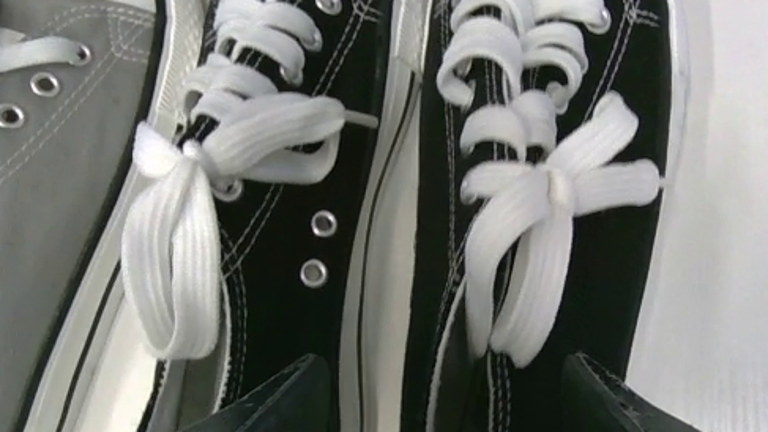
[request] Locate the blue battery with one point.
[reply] I don't see a blue battery.
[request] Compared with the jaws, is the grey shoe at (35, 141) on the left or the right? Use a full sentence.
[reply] In the photo, the grey shoe at (35, 141) is found to the left of the gripper.
